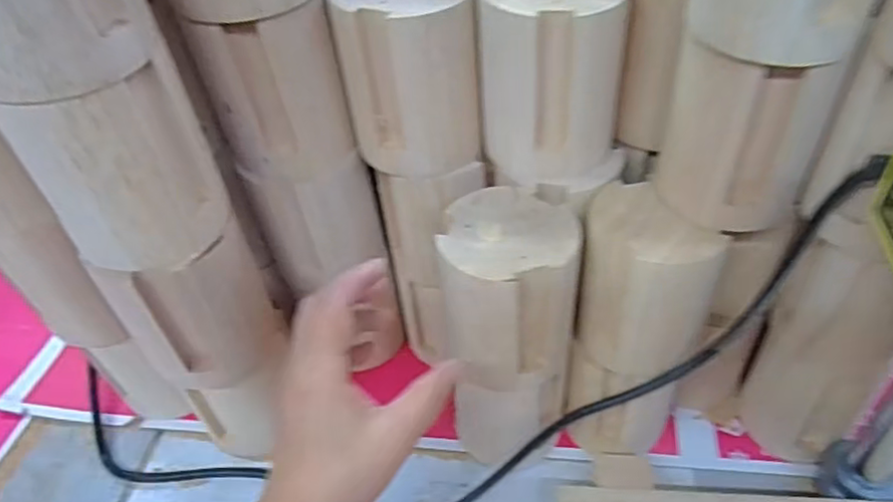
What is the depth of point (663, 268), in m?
0.358
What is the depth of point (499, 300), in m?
0.345
